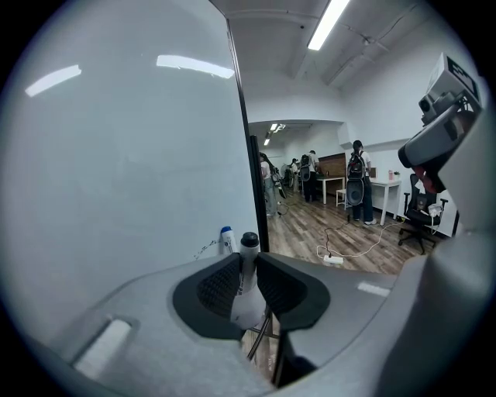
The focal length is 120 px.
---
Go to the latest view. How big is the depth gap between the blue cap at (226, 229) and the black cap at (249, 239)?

2.8 in

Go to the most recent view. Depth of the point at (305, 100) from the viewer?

81.6 in

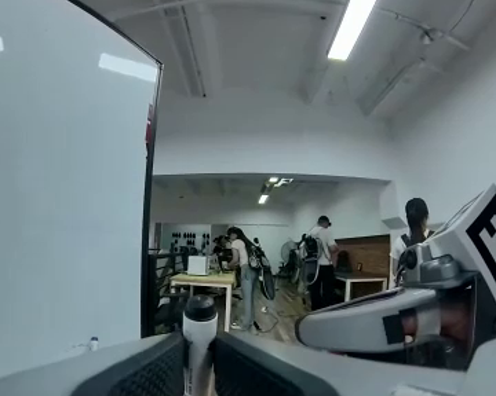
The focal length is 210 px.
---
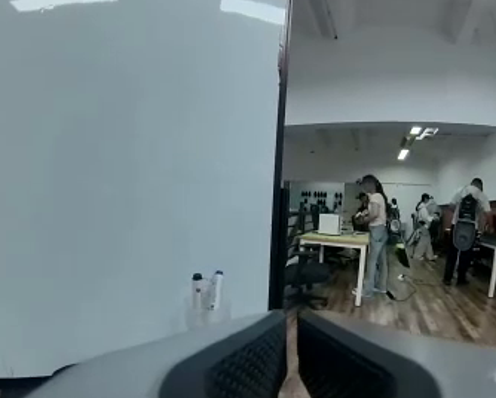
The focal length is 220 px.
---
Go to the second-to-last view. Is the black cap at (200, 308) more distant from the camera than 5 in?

no

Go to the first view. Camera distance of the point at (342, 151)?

101.3 in

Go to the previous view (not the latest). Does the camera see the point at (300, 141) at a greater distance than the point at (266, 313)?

no

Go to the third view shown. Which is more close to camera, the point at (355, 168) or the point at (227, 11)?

the point at (227, 11)

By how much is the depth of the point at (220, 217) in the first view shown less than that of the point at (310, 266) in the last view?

78.8 in

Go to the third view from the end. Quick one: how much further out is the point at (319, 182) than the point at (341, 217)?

64.4 in

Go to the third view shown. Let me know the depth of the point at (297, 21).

96.1 in

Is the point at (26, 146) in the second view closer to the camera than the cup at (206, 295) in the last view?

yes

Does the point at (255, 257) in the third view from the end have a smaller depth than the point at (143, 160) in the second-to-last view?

yes

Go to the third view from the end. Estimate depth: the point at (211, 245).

5.8 in

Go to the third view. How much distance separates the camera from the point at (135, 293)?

12.9 in

